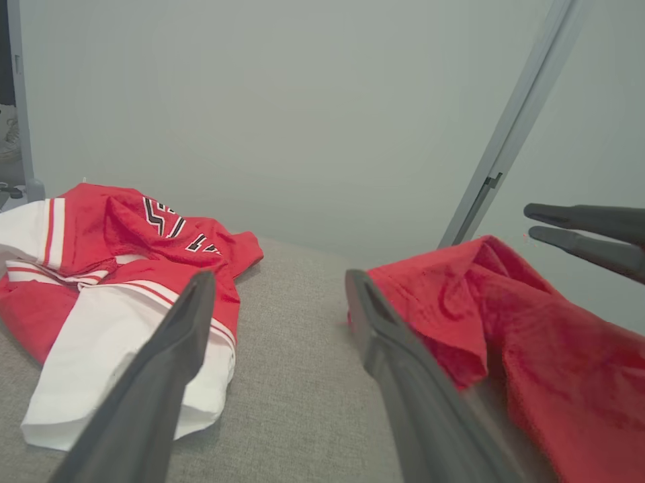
Query: Which of these is closer to the viewer: point 326,268 or point 256,383?
Result: point 256,383
Query: Give the depth of the garment @ 563,375 relative to the camera. Answer in mm. Roughly is fine. Spell it out.
Result: two hundred thirty-nine millimetres
Query: Of point 413,78 and point 273,421, which one is farther from the camera?
Result: point 413,78
Query: Quick one: point 174,251 nearer the lens than point 350,390? Answer yes or no.
Result: no
Query: distance the garment @ 563,375 and point 256,383
Answer in mm. Roughly is fine. Spell it out.
Result: two hundred sixteen millimetres
Query: In this picture, how far from the camera is point 166,45? Answer in mm. Roughly is fine. Spell it out.
Result: six hundred three millimetres
Query: What's the distance between point 273,421 and point 326,268? Answer in mm. Roughly is fine. Spell it out.
Result: two hundred thirty-three millimetres
